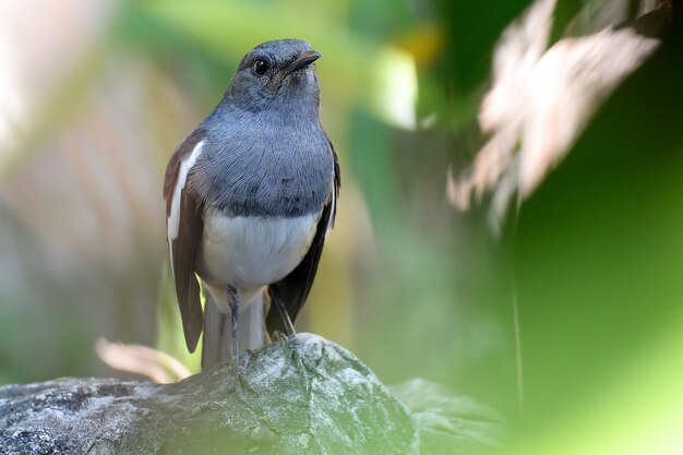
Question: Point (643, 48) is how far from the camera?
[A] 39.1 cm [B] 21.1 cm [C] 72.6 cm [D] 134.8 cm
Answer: B

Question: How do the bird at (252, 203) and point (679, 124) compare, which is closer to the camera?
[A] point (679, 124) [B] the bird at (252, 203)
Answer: A

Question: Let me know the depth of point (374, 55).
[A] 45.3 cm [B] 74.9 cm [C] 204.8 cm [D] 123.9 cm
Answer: A

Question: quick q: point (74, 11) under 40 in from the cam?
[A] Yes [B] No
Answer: A

